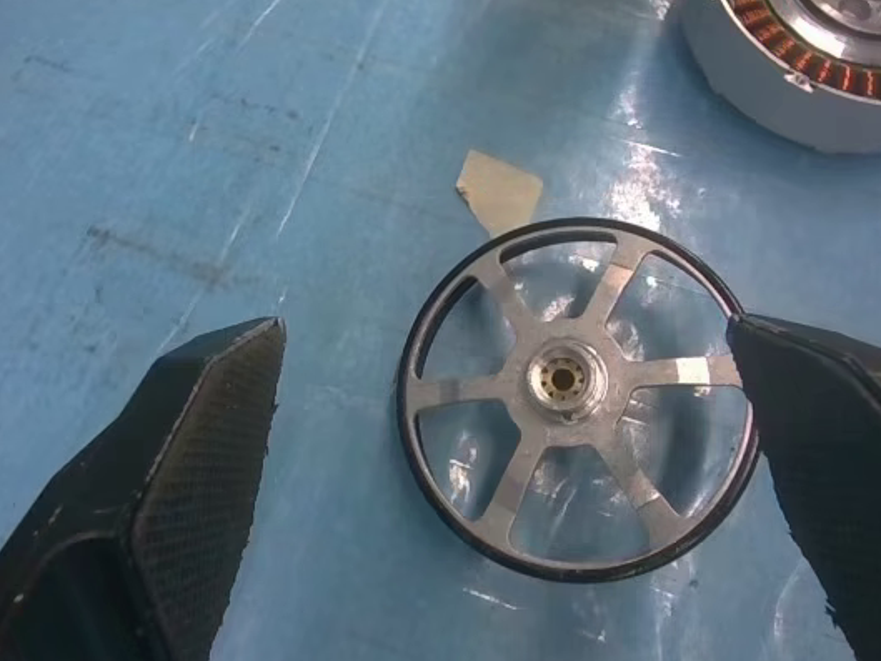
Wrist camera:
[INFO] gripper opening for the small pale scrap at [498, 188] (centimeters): 2.4
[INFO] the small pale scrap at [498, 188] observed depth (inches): 7.5
